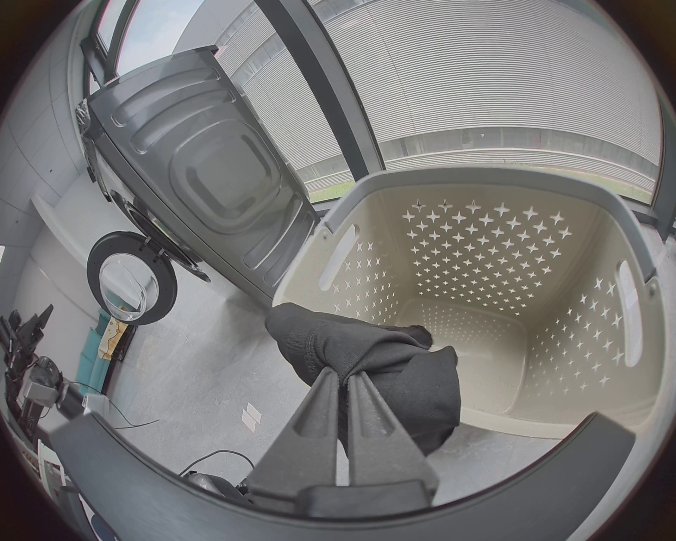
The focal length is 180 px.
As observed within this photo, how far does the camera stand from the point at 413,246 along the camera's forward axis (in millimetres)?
335

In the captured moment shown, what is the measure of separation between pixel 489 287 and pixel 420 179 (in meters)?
0.264

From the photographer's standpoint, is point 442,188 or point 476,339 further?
point 476,339

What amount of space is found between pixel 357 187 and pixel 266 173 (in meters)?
0.350

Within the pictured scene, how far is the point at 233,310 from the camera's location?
2.745ft

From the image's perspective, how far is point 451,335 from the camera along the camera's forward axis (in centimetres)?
38.1

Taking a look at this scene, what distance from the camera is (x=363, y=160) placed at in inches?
22.21

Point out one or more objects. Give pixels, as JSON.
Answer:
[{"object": "black garment", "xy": [380, 367]}]

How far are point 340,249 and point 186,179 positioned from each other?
0.366 metres

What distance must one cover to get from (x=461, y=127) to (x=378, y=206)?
0.538m

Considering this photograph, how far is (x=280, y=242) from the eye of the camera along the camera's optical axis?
529 millimetres

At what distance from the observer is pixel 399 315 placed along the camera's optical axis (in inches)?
18.09

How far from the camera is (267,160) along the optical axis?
462 mm

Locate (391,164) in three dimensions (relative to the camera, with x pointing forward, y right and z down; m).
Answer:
(0.673, 0.219, -0.433)

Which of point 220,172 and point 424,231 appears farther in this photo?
point 220,172

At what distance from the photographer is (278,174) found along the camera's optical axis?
50.0cm

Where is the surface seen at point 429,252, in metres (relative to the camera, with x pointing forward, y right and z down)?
(0.326, 0.175, -0.034)

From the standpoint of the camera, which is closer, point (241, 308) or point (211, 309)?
point (241, 308)
